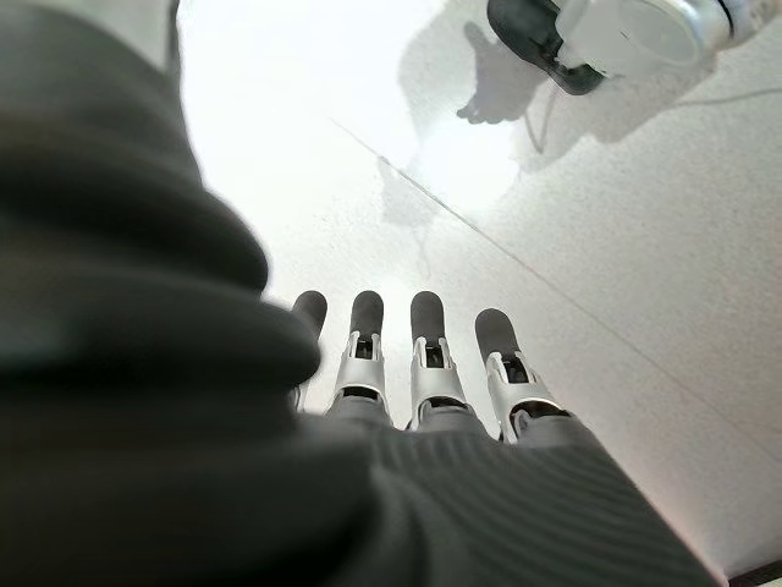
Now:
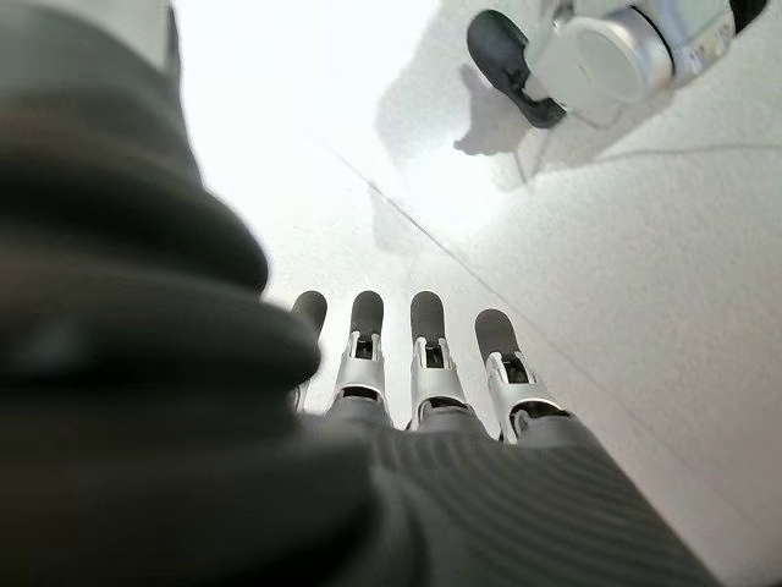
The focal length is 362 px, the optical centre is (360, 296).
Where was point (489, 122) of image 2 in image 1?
[519, 94]
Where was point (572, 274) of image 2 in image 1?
[614, 245]
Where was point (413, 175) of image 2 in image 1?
[440, 155]
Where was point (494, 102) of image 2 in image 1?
[522, 72]
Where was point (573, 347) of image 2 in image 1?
[617, 320]
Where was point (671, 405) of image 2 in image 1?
[721, 372]
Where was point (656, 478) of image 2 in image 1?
[706, 444]
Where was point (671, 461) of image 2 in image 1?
[721, 427]
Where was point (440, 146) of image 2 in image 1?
[467, 122]
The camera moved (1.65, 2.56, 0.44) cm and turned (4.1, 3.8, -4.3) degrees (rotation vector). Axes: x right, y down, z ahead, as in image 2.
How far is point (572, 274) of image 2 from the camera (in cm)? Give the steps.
In image 1: (614, 245)
Lens distortion: small
Corrected for the turn = (614, 245) rotated by (-4.1, -3.8, 4.3) degrees = (580, 290)
Parallax in y = 290 - 274 = 16 px
Pixels from centre = 290 - 296 = -6 px
Depth = (focal length * move down - pixels from centre * move ahead) / parallax = (362 * 2.56 - (-6) * 0.44) / 16 = (926.72 - (-2.64)) / 16 = 929.36 / 16 = 58.1 cm
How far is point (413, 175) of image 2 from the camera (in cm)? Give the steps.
In image 1: (440, 155)
Lens distortion: small
Corrected for the turn = (440, 155) rotated by (-4.1, -3.8, 4.3) degrees = (423, 191)
Parallax in y = 191 - 175 = 16 px
Pixels from centre = 191 - 296 = -105 px
Depth = (focal length * move down - pixels from centre * move ahead) / parallax = (362 * 2.56 - (-105) * 0.44) / 16 = (926.72 - (-46.2)) / 16 = 972.92 / 16 = 60.8 cm
